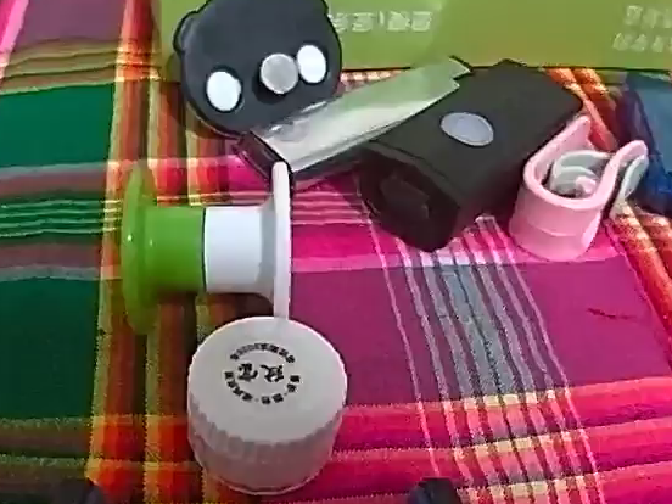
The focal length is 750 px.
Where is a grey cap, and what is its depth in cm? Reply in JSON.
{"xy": [268, 407], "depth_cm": 12.0}
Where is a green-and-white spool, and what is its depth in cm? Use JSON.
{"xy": [210, 242], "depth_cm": 14.0}
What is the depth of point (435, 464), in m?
0.13
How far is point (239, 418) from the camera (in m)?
0.12
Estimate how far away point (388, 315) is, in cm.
15.7
